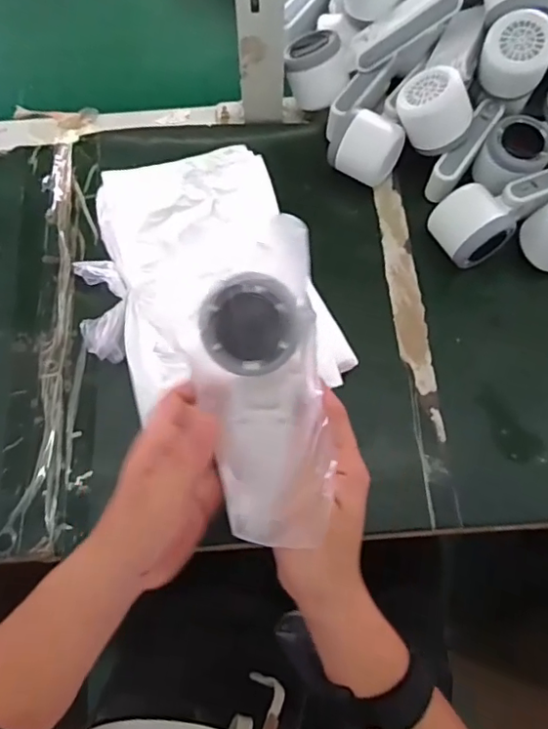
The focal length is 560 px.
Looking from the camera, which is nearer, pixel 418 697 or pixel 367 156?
pixel 418 697

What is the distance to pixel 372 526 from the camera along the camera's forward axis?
0.443 metres

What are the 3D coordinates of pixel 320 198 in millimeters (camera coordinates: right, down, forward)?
(45, -161, 547)

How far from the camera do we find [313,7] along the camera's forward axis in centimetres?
59.7

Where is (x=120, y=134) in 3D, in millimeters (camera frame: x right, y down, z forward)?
(-155, -233, 564)

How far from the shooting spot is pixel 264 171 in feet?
1.624

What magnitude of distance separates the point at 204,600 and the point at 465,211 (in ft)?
1.467

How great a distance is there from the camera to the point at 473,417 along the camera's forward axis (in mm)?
489

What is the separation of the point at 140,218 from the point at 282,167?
161 mm

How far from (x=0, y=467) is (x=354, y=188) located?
412 mm

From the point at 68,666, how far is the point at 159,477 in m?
0.144

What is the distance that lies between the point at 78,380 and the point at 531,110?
509mm

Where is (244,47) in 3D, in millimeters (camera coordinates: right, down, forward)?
(-26, -277, 490)

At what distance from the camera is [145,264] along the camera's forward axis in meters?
0.457

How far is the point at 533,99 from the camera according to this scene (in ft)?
1.831

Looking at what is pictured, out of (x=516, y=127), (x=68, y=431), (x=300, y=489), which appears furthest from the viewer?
(x=516, y=127)

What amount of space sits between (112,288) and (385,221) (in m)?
0.265

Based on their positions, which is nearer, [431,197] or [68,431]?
[68,431]

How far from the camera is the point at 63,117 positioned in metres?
0.586

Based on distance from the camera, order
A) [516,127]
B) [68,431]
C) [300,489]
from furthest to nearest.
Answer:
1. [516,127]
2. [68,431]
3. [300,489]

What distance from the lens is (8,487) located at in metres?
0.457

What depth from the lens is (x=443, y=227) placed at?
505 mm
